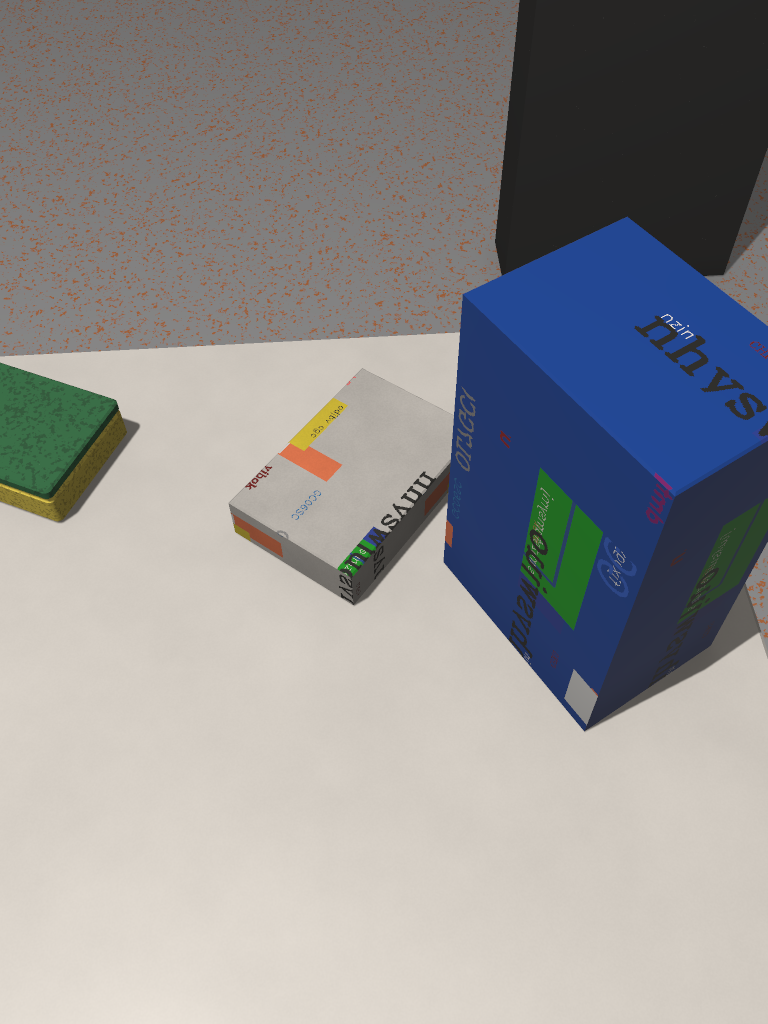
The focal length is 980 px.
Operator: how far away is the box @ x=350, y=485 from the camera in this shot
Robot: 0.429 m
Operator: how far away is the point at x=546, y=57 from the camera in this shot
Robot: 1.339 m
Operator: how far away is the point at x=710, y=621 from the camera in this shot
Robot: 0.378 m
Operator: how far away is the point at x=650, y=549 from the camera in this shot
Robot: 0.283 m
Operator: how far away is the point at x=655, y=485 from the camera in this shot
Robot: 0.266 m
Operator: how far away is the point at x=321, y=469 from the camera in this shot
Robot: 0.434 m
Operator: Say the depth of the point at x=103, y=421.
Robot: 0.453 m
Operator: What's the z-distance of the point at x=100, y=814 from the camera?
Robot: 0.369 m
